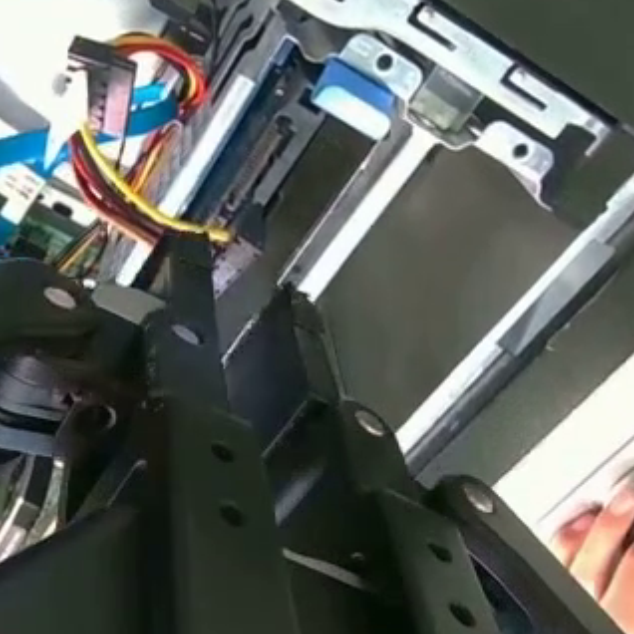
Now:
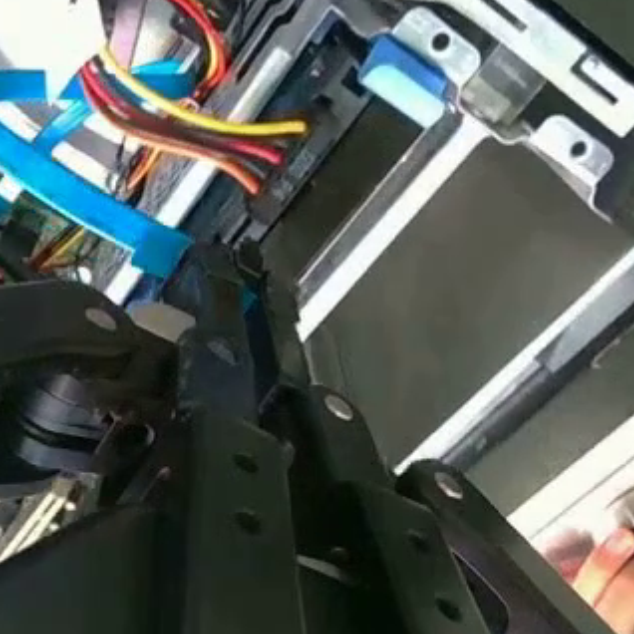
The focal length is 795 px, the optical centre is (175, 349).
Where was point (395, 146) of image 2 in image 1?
[354, 155]
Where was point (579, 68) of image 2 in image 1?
[508, 80]
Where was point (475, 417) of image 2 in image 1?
[449, 399]
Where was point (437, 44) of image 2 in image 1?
[381, 65]
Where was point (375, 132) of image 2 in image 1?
[334, 144]
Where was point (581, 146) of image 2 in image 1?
[522, 148]
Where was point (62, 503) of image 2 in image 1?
hidden
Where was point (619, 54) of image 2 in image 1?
[541, 67]
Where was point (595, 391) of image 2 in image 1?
[553, 372]
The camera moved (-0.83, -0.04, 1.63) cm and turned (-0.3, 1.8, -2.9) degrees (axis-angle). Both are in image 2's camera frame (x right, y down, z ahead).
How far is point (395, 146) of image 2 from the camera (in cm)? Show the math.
In image 1: (354, 155)
Lens distortion: small
Corrected for the turn = (354, 155) rotated by (0.3, -1.8, 2.9) degrees = (338, 161)
Shift in x = 338 - 395 = -57 px
Pixels from centre = 338 - 175 = 163 px
Depth = (focal length * move right - pixels from centre * move ahead) / shift = (795 * (-0.83) - 163 * 1.63) / (-57) = (-659.85 - 265.69) / (-57) = -925.54 / (-57) = 16.2 cm
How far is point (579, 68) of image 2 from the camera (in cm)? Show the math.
In image 1: (508, 80)
Lens distortion: small
Corrected for the turn = (508, 80) rotated by (0.3, -1.8, 2.9) degrees = (493, 95)
Shift in x = 493 - 579 = -86 px
Pixels from centre = 493 - 175 = 318 px
Depth = (focal length * move right - pixels from centre * move ahead) / shift = (795 * (-0.83) - 318 * 1.63) / (-86) = (-659.85 - 518.34) / (-86) = -1178.19 / (-86) = 13.7 cm
